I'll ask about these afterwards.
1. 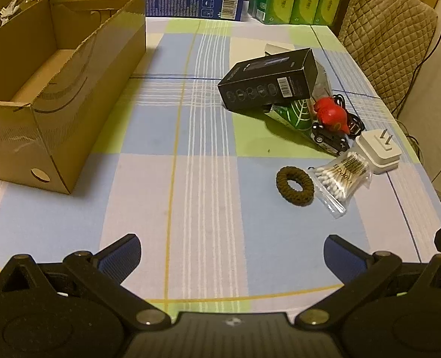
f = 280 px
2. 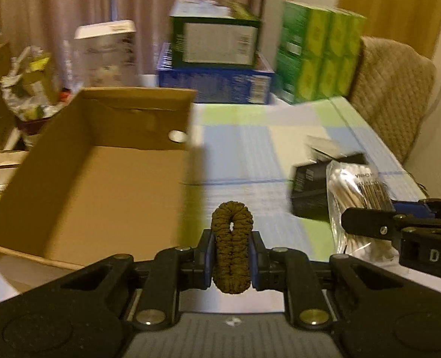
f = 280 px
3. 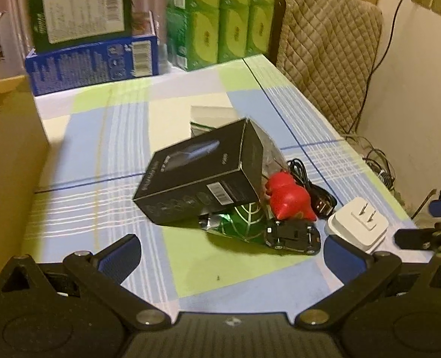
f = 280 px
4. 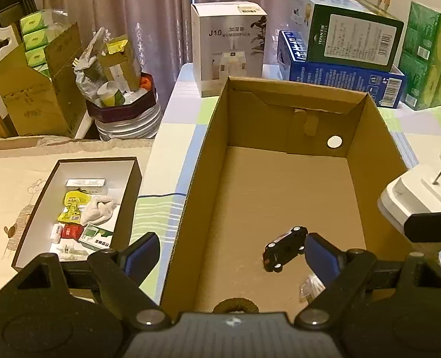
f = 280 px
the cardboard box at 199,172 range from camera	257 mm
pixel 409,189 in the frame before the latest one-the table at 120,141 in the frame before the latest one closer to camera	the table at 120,141 in the frame before the latest one
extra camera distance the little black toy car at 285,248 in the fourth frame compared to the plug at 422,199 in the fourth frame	159 mm
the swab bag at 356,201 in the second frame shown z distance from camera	186 mm
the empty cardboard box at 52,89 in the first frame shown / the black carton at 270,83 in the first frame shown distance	256 mm
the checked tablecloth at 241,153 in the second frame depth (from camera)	537 mm
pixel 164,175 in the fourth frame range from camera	420 mm
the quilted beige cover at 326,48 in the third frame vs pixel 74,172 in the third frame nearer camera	pixel 74,172 in the third frame
